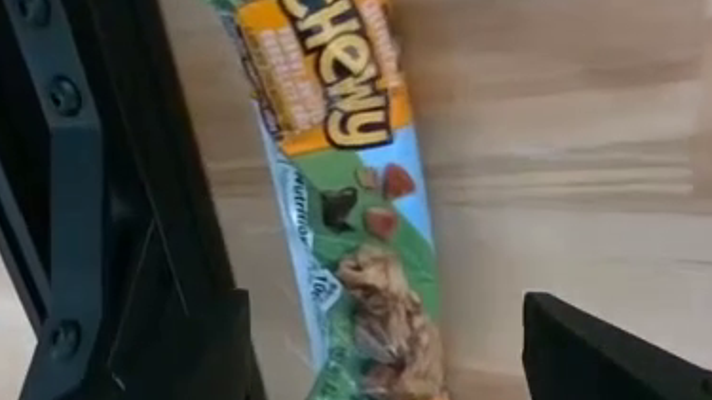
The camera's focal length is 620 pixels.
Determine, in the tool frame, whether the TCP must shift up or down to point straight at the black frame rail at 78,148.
up

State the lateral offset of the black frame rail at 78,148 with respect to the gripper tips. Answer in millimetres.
left 65 millimetres

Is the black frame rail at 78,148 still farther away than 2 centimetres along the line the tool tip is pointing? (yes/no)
yes

